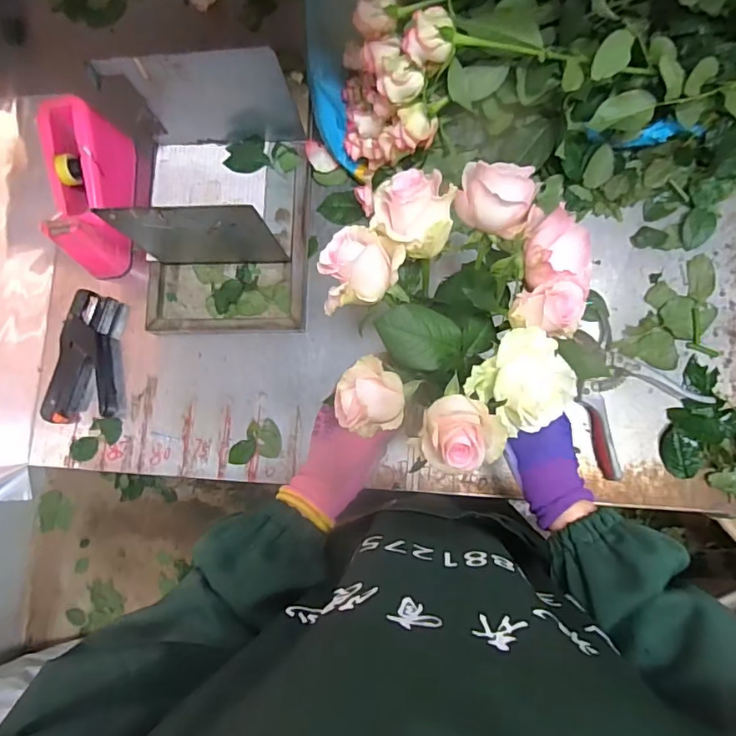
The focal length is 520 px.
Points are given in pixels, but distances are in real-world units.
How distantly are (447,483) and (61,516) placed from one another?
1257 millimetres

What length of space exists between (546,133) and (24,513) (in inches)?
59.36

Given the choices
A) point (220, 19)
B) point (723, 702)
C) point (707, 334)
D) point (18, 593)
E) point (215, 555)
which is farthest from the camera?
point (18, 593)

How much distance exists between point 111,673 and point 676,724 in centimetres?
29.9

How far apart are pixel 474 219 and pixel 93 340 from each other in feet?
1.691

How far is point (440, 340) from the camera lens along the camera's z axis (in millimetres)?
429

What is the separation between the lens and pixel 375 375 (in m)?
0.375

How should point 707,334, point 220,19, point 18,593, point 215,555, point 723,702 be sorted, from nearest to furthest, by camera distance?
point 723,702 < point 215,555 < point 707,334 < point 220,19 < point 18,593

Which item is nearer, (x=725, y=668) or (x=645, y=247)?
(x=725, y=668)

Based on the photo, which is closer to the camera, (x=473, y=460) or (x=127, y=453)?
(x=473, y=460)

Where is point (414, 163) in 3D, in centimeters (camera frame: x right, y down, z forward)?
(5.7, -25.2, 64.4)

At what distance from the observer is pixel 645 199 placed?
65.9 centimetres

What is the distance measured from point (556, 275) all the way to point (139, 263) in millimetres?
570

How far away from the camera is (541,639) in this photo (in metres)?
0.260

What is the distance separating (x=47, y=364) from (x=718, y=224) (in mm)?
877

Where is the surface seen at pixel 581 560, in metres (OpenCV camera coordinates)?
(0.161, 0.145, 0.394)

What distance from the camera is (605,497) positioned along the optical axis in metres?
0.614

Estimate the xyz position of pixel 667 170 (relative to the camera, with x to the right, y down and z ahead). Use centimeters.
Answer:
(36.9, -24.3, 64.2)

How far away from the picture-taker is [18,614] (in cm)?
135.5

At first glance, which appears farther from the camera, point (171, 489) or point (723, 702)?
point (171, 489)

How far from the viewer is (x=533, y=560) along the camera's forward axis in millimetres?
448

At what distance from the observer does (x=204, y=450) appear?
2.167ft

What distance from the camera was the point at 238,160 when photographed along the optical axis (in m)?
0.705
